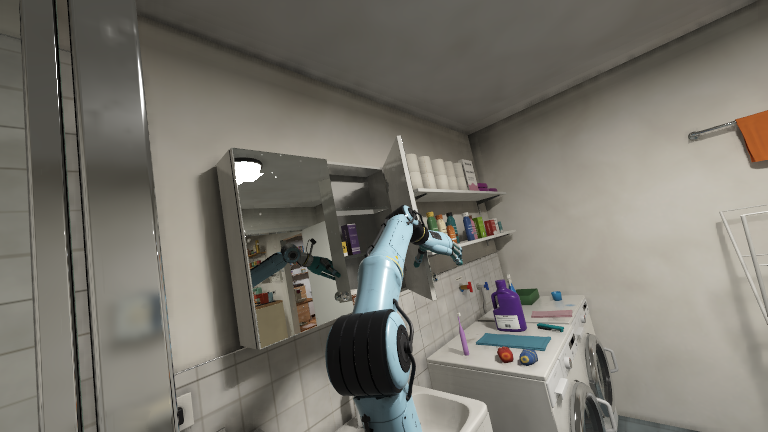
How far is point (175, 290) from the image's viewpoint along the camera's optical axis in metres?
0.787

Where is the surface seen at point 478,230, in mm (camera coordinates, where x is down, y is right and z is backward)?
(97, 631, -1835)

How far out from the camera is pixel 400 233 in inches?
25.66

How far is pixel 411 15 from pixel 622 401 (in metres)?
2.719

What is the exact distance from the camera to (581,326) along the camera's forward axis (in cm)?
171.0

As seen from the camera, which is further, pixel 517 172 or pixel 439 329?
pixel 517 172

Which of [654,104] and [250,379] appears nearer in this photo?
[250,379]

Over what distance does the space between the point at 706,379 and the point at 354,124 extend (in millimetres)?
2553

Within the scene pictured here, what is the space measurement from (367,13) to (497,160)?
174.1 cm

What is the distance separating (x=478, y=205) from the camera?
7.707ft

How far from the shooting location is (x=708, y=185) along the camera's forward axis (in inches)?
62.80

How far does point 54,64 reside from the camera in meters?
0.138

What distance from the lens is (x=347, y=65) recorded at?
1306mm

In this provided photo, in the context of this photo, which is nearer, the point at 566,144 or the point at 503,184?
the point at 566,144

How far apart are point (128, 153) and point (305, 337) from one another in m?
1.010

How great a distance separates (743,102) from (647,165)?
479mm

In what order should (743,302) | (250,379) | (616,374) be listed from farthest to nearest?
1. (616,374)
2. (743,302)
3. (250,379)

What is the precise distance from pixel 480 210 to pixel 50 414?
8.017 ft

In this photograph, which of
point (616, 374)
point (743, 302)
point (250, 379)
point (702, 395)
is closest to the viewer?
point (250, 379)

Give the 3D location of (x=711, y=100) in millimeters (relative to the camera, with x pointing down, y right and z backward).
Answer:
(-661, 1874, -1572)

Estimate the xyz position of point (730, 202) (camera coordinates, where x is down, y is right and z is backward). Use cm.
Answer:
(-7.6, 194.7, -154.4)

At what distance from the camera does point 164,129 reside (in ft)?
2.815

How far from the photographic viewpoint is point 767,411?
4.897 ft
